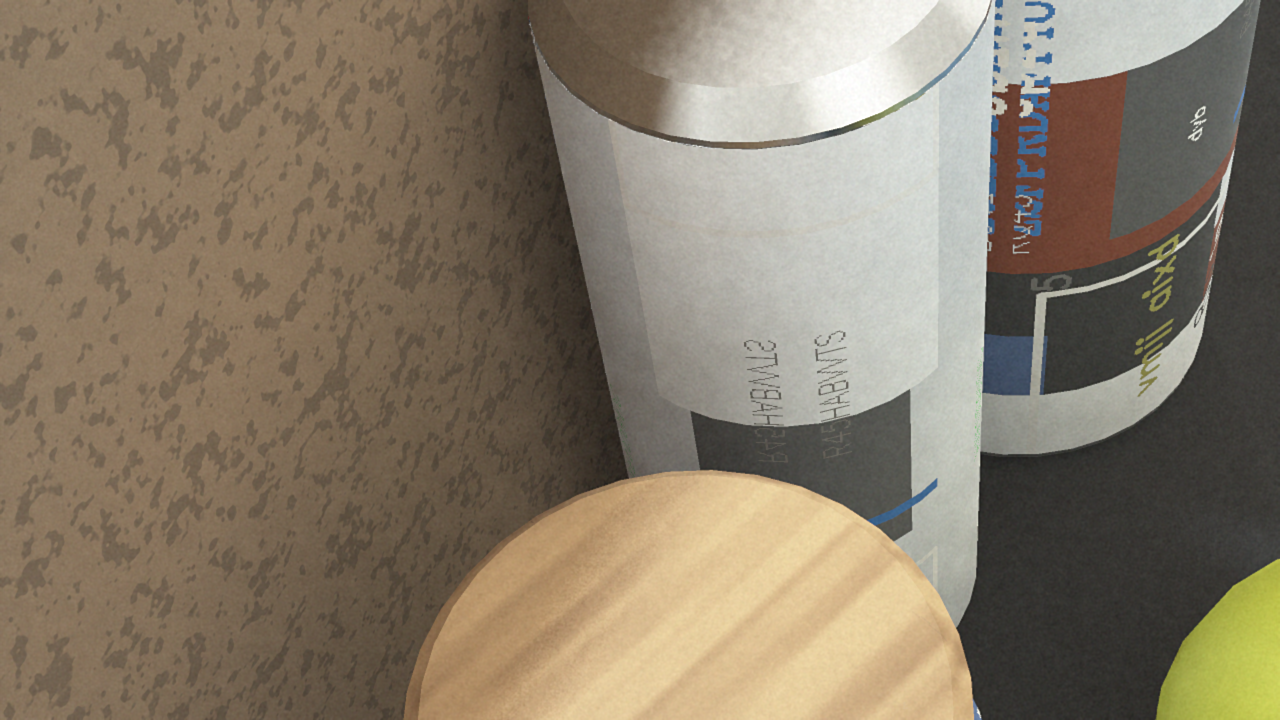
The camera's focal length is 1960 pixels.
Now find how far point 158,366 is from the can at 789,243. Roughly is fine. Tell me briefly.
Roughly 7 cm.
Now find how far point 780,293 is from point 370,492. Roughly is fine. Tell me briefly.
Roughly 6 cm.
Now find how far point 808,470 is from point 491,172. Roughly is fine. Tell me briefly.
Roughly 6 cm.
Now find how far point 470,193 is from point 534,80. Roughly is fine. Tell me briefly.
Roughly 2 cm.
